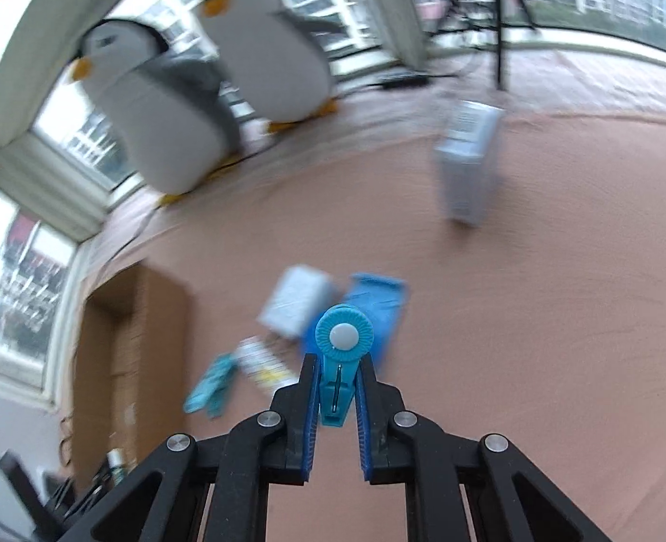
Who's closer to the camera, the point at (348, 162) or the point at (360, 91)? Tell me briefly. Should be the point at (348, 162).
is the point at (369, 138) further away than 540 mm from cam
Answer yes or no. No
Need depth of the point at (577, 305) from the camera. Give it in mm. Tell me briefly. Close to 142 mm.
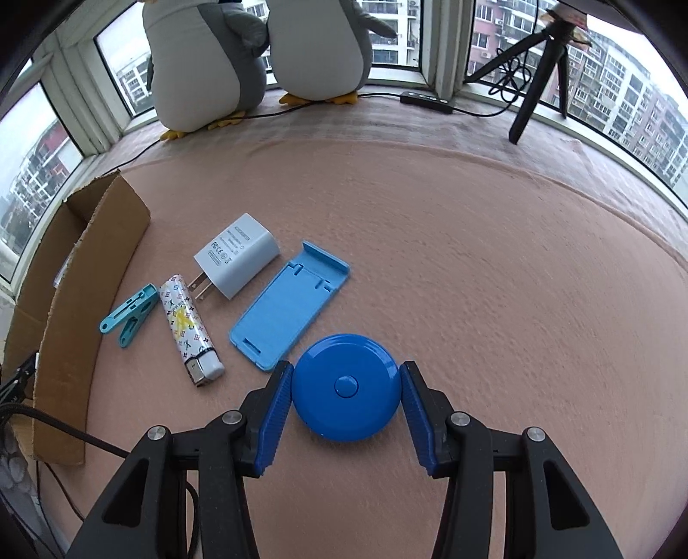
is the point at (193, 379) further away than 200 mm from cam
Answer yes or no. No
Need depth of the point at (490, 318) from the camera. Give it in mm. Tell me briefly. Close to 143 mm.
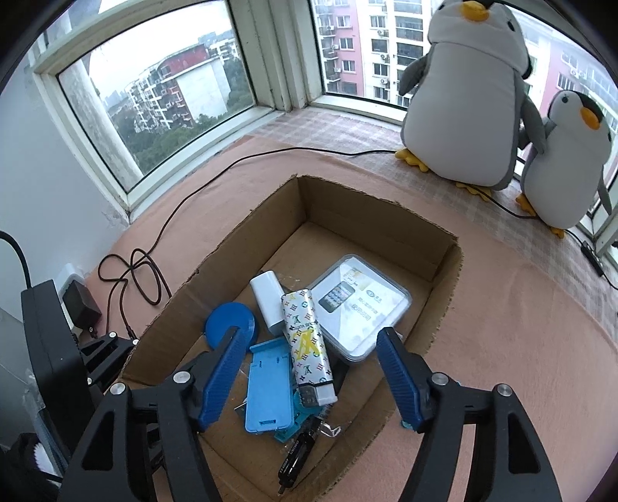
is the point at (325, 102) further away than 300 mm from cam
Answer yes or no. Yes
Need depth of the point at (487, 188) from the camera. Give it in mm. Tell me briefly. Close to 256 mm.
